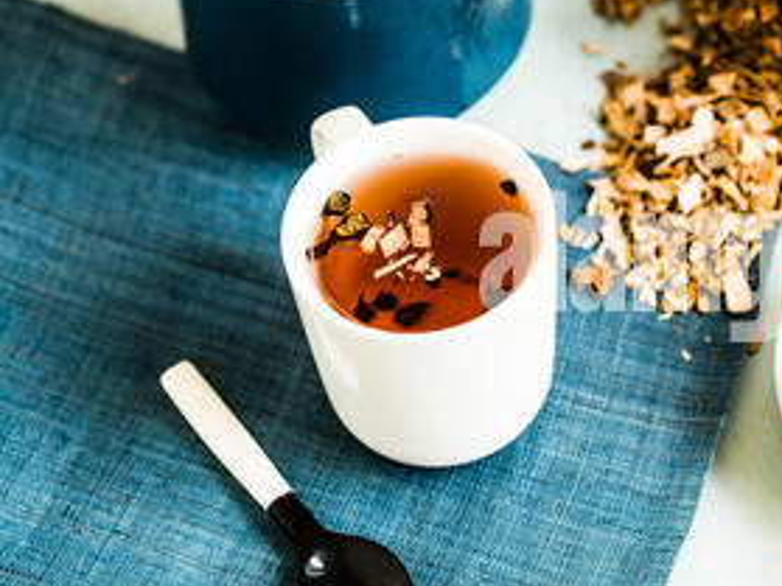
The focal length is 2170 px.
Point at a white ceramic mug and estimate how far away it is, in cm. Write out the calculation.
Position in the image: (424, 365)
Edge pixels: (354, 107), (466, 461)
Span in the image = sqrt((466 - 354)^2 + (461 - 107)^2) = 371 px
True span: about 11.2 cm
Depth = focal length * true span / span in the image = 2170 * 11.2 / 371 = 65.5 cm
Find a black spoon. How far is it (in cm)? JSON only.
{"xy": [320, 550], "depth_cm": 66.9}
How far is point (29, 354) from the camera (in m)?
0.713
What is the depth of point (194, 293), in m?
0.729
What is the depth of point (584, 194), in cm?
75.7
